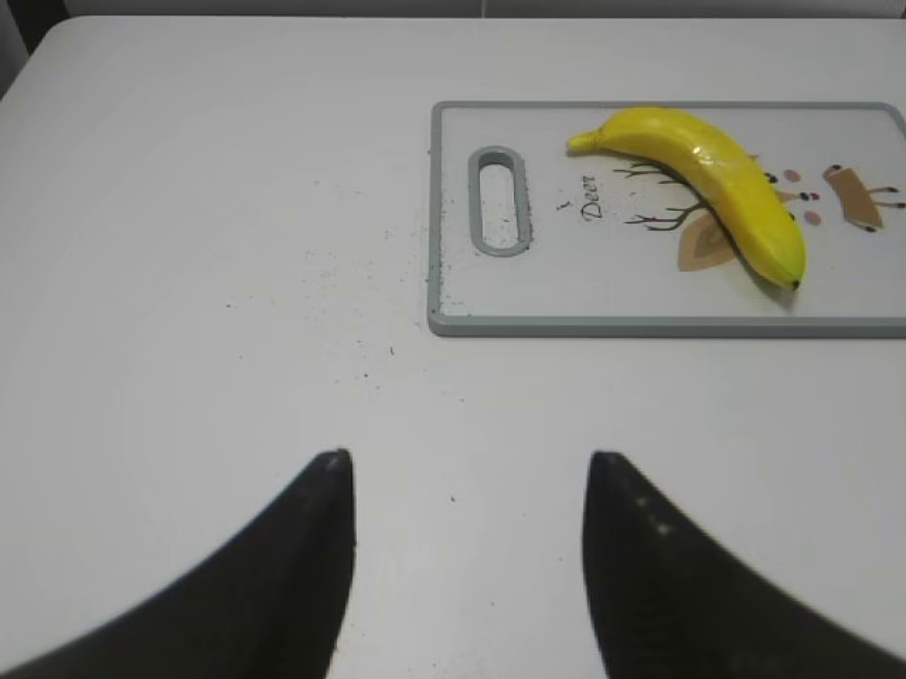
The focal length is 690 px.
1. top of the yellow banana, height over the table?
3.6 cm
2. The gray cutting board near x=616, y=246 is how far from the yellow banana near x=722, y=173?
8.2 cm
